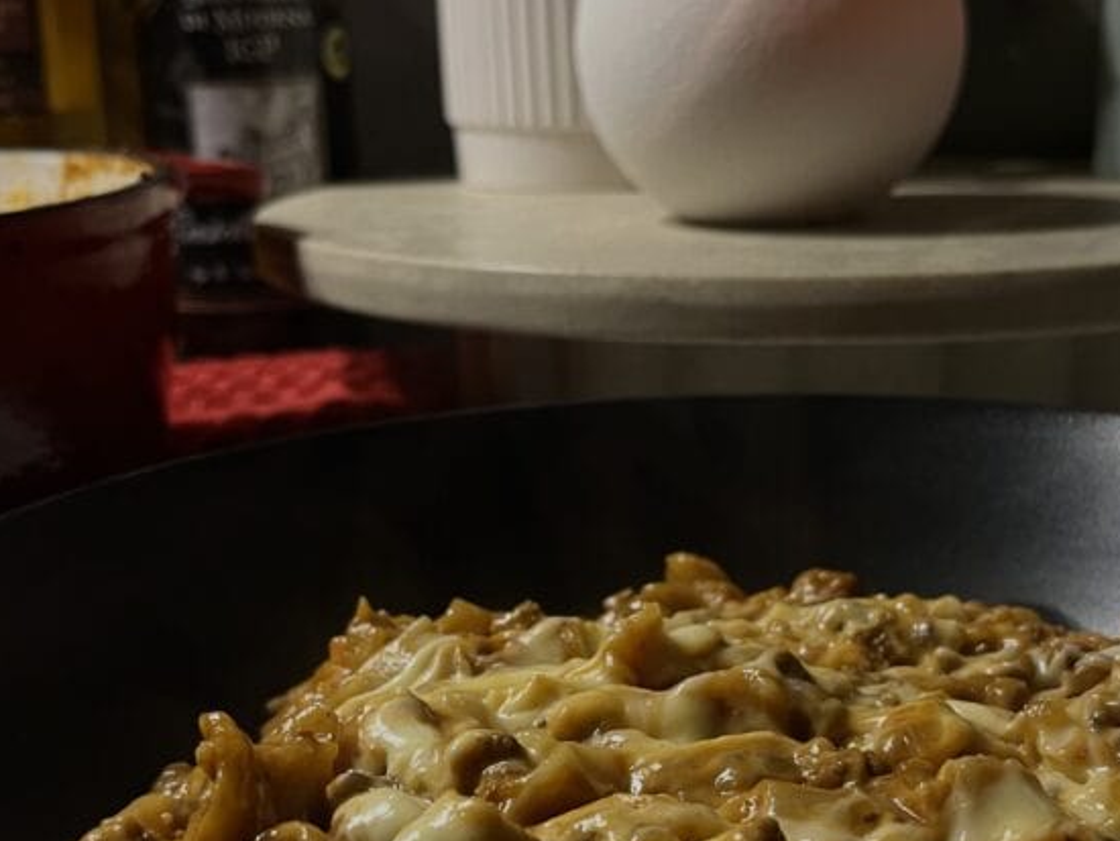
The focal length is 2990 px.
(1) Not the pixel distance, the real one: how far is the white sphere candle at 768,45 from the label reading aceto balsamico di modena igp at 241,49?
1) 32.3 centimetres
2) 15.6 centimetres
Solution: 2)
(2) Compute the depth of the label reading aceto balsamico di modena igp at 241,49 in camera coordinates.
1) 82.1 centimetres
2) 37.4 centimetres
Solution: 1)
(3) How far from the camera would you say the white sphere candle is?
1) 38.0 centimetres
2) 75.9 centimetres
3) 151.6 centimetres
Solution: 2)
